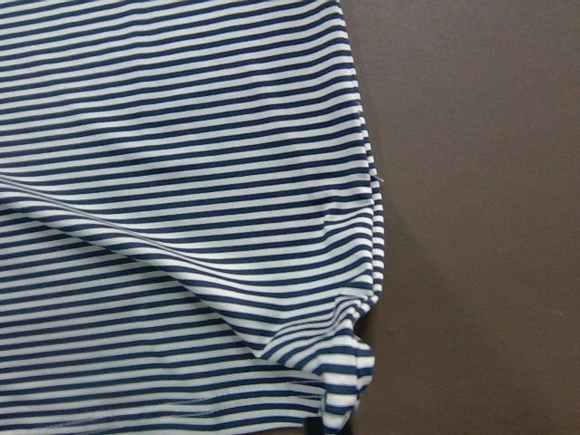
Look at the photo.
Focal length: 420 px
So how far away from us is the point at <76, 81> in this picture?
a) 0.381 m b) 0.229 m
b)
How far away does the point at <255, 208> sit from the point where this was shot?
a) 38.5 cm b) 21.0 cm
b)
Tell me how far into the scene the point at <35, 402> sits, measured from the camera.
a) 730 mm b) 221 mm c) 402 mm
b)
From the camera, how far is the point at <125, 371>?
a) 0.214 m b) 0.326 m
a)
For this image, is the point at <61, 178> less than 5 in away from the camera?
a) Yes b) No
b)
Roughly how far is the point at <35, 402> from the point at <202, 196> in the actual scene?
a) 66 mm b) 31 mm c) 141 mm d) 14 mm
c)
